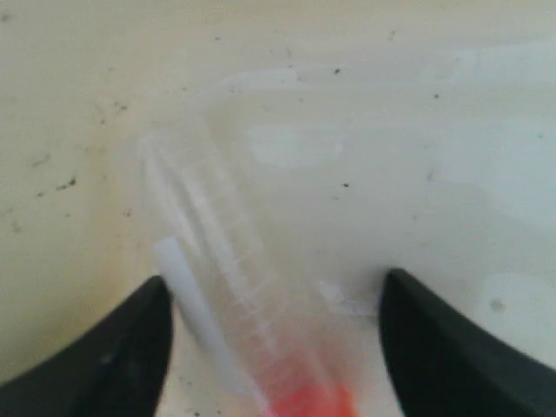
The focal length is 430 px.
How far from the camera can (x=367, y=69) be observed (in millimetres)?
108

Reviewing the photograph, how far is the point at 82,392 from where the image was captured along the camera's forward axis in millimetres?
63

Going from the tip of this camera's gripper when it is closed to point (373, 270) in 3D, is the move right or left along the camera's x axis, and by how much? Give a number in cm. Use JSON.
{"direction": "right", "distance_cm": 2.7}

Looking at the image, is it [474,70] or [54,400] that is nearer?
[54,400]

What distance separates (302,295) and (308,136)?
0.046 m

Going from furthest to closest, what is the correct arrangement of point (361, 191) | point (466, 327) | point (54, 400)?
point (361, 191), point (466, 327), point (54, 400)

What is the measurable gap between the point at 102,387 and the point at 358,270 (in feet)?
0.236

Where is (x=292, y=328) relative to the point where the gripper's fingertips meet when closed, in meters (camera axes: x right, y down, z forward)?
(0.005, 0.009, 0.006)

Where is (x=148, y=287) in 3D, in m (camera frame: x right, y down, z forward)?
(-0.031, 0.023, 0.104)

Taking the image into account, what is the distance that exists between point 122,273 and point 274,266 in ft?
0.142

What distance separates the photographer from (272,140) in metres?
0.117

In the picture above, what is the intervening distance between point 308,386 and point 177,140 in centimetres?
8.2

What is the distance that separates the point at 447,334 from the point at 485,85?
5.9 cm

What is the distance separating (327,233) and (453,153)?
3.8cm

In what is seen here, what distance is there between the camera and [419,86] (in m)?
0.107

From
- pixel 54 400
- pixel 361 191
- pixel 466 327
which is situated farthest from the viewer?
pixel 361 191

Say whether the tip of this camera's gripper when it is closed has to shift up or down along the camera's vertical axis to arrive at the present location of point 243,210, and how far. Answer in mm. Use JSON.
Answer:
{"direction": "up", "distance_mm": 26}

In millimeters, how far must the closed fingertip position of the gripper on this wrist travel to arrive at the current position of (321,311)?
14

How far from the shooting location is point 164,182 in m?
0.123

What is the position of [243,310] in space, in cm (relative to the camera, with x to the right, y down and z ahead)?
(-1.0, 3.6, 12.8)

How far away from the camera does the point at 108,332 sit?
8.4 centimetres

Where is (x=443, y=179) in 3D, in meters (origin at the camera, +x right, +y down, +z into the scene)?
(0.043, -0.003, 0.110)

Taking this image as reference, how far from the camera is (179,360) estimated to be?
5.04 inches

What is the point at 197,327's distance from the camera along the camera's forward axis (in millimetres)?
130

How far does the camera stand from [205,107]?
4.66 inches

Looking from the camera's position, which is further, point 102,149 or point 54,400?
point 102,149
